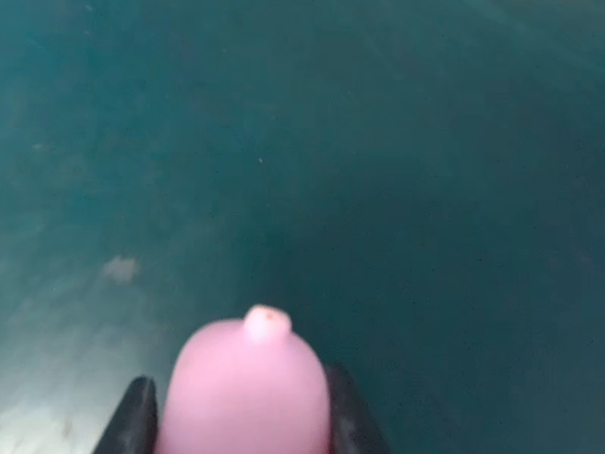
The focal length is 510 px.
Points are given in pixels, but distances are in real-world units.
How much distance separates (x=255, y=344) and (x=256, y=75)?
87mm

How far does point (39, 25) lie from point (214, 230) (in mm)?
81

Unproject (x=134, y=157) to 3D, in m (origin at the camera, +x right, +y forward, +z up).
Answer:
(-0.049, 0.143, 0.019)

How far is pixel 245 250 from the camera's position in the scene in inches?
5.76

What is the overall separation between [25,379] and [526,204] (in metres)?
0.144

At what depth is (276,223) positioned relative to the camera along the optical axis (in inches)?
5.80

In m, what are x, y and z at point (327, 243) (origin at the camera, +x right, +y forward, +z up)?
(0.006, 0.149, -0.003)

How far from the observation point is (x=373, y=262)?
0.150 metres

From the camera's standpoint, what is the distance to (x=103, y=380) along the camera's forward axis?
14.2 centimetres

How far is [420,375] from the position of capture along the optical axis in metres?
0.151

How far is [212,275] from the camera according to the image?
14.5 centimetres

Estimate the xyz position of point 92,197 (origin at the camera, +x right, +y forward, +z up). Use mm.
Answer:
(-61, 142, 8)

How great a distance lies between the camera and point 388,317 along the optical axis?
0.493 ft

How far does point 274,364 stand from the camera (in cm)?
8.3

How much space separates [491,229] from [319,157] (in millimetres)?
50

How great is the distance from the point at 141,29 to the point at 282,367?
0.349 feet

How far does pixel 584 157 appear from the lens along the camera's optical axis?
6.17 inches

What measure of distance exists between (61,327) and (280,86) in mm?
89
